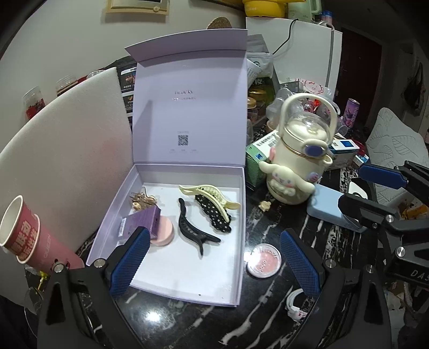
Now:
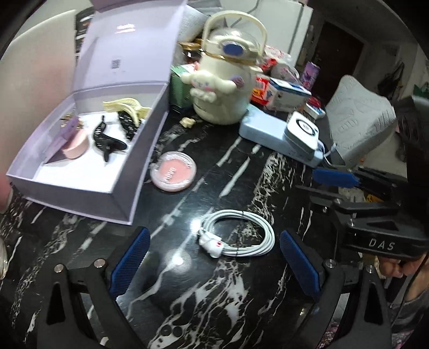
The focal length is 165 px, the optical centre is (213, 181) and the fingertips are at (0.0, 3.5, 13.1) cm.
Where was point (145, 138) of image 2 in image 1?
[240, 236]
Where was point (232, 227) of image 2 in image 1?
[305, 297]
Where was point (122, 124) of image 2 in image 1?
[204, 209]
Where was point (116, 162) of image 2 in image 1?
[212, 254]
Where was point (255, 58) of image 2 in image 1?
[327, 149]
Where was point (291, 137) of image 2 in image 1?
[347, 217]
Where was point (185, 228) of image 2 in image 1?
[275, 304]
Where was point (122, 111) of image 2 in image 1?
[203, 197]
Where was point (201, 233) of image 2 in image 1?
[288, 308]
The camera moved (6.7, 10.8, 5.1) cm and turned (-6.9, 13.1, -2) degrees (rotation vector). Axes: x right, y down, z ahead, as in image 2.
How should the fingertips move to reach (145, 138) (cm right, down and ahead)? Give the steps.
In image 1: (240, 236)
Lens distortion: too large to triangulate
Depth ≈ 18.1 cm
Right of the camera ≈ -8.1 cm
Down from the camera ≈ -5.1 cm
Offset = (right, down, depth) − fingertips = (-8.1, -5.1, 18.1) − (0.0, 3.5, 13.1) = (-8.1, -8.6, 5.0) cm
If I closed now, would that point be between the fingertips? no
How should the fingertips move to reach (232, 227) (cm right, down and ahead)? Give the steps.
In image 1: (305, 297)
Lens distortion: too large to triangulate
Depth ≈ 17.1 cm
Right of the camera ≈ 2.1 cm
Down from the camera ≈ 4.9 cm
Offset = (right, down, depth) − fingertips = (2.1, 4.9, 17.1) − (0.0, 3.5, 13.1) = (2.1, 1.4, 4.0) cm
If I closed now, would that point be between the fingertips? no
